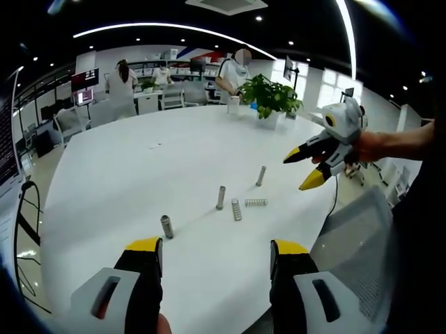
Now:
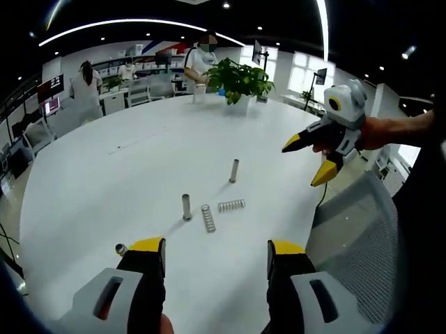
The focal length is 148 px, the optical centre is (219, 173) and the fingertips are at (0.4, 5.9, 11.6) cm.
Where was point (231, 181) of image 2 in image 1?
[257, 185]
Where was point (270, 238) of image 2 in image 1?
[275, 237]
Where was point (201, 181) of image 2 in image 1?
[232, 181]
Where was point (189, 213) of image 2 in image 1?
[222, 204]
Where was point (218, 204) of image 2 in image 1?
[245, 200]
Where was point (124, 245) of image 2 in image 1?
[168, 217]
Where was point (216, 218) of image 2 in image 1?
[243, 211]
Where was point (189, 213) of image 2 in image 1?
[222, 203]
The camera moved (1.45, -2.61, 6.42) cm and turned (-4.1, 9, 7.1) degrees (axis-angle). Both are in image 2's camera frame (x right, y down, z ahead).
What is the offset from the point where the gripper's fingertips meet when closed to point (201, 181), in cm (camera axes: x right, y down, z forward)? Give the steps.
Match in image 1: (232, 181)
Lens distortion: small
Corrected for the turn = (232, 181) rotated by (4.1, -9, -7.1) degrees = (209, 170)
Shift in y = 170 - 181 = -11 px
Pixels from centre = 170 - 173 = -3 px
Depth = (focal length · move down - pixels from centre · move ahead) / shift = (148 · (-2.61) - (-3) · 6.42) / (-11) = (-386.28 - (-19.26)) / (-11) = -367.02 / (-11) = 33.4 cm
Right of the camera ≈ -4.2 cm
Down from the camera ≈ 2.0 cm
Offset = (right, down, depth) - fingertips = (-4.2, 2.0, 33.4) - (0.4, 5.9, 11.6) = (-4.6, -3.9, 21.8) cm
Would the fingertips close on that exact spot? no
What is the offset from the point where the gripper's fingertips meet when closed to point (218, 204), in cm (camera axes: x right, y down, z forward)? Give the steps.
Match in image 1: (245, 200)
Lens distortion: small
Corrected for the turn = (245, 200) rotated by (4.1, -9, -7.1) degrees = (224, 187)
Shift in y = 187 - 204 = -17 px
Pixels from centre = 187 - 173 = 14 px
Depth = (focal length · move down - pixels from centre · move ahead) / shift = (148 · (-2.61) - 14 · 6.42) / (-17) = (-386.28 - 89.88) / (-17) = -476.16 / (-17) = 28.0 cm
Right of the camera = (x - centre x) · depth / focal length = (218 - 219) · 28.0 / 148 = -0.2 cm
Down from the camera = (y - centre y) · depth / focal length = (204 - 173) · 28.0 / 148 = 5.9 cm
Offset = (right, down, depth) - fingertips = (-0.2, 5.9, 28.0) - (0.4, 5.9, 11.6) = (-0.6, 0.0, 16.4) cm
Would the fingertips close on that exact spot? no
